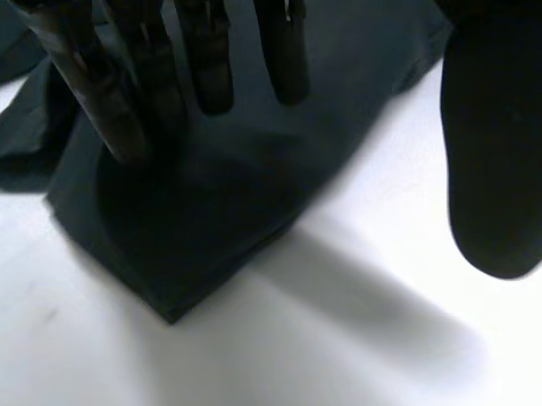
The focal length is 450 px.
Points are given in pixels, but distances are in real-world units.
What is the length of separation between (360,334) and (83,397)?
0.109 m

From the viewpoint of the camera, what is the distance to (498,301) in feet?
0.534

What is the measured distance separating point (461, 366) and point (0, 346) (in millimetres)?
187

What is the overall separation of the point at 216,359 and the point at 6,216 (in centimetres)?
15.2

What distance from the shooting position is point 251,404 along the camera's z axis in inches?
6.17

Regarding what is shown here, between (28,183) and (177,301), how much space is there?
135 millimetres

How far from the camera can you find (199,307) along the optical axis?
184mm

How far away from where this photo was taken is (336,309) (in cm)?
17.2

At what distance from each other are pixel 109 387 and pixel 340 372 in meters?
0.089

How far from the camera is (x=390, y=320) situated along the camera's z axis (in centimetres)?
16.6

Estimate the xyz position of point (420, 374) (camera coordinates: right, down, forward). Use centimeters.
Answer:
(5.3, 6.0, 15.2)

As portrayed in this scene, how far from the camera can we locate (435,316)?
0.164m

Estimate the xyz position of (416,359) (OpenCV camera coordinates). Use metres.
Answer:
(0.052, 0.056, 0.155)

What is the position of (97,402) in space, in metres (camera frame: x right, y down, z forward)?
(-0.066, 0.076, 0.167)

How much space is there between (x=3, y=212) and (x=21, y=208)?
1.5cm

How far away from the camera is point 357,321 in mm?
168

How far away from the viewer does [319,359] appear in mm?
162

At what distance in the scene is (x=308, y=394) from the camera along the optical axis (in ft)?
0.509
